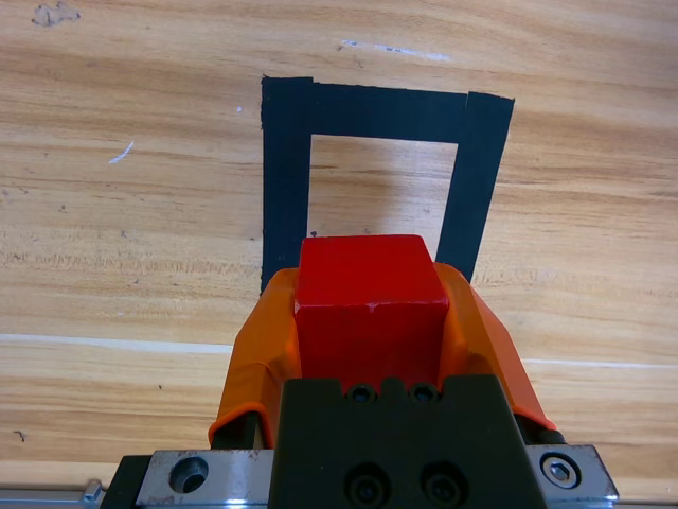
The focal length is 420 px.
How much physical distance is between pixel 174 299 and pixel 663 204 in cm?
23.5

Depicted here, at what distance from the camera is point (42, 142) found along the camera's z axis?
6.73 inches

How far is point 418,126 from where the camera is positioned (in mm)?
173

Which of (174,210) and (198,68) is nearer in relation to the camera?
(198,68)

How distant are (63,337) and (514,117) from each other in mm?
239

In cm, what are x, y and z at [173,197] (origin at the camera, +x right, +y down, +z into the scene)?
(-7.2, -2.6, 18.2)

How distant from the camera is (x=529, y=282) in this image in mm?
206

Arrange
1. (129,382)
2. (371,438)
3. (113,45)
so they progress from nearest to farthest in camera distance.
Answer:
(371,438) < (113,45) < (129,382)

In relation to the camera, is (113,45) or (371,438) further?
(113,45)

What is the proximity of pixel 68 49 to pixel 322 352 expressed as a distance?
15.0cm

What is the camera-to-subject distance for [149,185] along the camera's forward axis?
7.07 inches

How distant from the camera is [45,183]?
0.178m

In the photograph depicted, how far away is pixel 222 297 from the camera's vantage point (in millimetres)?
204

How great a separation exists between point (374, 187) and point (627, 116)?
0.361 feet

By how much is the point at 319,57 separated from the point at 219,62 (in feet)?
0.127

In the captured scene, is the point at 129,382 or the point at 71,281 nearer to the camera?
the point at 71,281

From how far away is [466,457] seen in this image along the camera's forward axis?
2.42 inches

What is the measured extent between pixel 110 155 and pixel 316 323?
126 millimetres

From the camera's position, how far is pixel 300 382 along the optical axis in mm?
74

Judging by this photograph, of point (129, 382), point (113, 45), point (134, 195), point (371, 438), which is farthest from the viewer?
point (129, 382)

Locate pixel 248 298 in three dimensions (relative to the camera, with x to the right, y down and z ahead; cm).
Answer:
(-4.4, 2.0, 20.5)

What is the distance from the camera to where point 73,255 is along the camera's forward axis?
0.630 feet

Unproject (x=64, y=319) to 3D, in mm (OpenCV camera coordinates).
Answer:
(-137, 31, 207)
